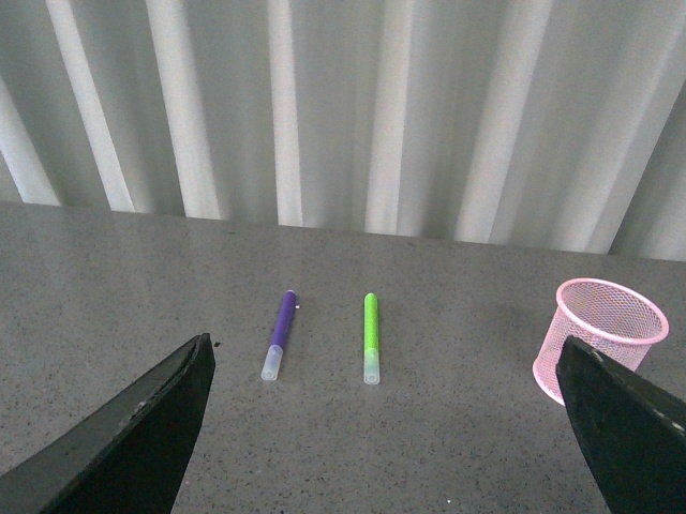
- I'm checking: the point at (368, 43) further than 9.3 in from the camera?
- yes
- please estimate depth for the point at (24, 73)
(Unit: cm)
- 62.3 cm
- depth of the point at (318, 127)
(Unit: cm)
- 61.7 cm
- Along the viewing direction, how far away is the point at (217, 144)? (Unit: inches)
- 25.2 in
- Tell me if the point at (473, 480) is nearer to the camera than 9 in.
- no
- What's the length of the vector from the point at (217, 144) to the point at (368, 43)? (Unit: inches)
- 10.3 in
